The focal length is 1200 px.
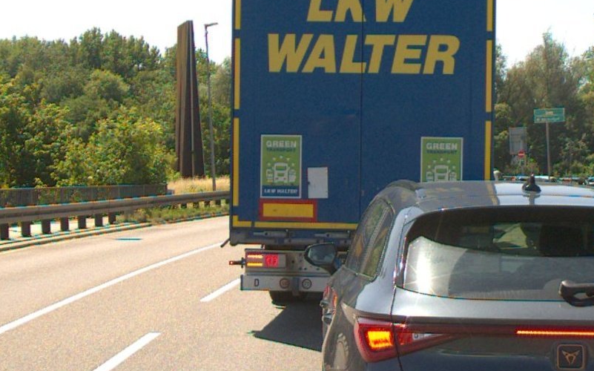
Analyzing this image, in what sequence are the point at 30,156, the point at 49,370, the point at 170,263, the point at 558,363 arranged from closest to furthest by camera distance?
the point at 558,363 < the point at 49,370 < the point at 170,263 < the point at 30,156

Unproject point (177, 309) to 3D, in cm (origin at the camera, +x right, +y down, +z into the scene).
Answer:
(-133, 131, 1340)

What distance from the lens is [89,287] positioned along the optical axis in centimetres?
1600

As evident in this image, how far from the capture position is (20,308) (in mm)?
13463

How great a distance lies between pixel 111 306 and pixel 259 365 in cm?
466

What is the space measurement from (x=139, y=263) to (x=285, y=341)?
9.44 metres

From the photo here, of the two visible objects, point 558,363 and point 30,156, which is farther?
point 30,156

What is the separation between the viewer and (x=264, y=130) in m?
11.7

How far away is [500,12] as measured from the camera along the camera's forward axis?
36.7 ft

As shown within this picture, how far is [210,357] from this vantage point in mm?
9922

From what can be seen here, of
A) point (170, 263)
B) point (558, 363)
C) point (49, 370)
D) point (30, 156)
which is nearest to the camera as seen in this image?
point (558, 363)

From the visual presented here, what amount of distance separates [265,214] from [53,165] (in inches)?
1420

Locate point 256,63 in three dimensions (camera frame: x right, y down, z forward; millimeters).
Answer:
(-392, -1136, 11656)

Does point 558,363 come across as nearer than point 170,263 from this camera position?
Yes

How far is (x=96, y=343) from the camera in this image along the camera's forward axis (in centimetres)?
1076

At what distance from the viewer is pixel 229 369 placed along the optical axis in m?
9.37

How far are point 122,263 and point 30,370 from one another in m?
11.4

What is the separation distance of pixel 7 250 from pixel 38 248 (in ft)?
2.52

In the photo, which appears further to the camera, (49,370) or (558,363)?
(49,370)

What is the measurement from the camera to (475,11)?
11.4 metres

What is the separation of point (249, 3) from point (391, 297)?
7.52m

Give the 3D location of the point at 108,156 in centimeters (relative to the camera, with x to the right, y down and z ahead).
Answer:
(-707, -102, 4504)

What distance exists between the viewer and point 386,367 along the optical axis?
4.21 meters
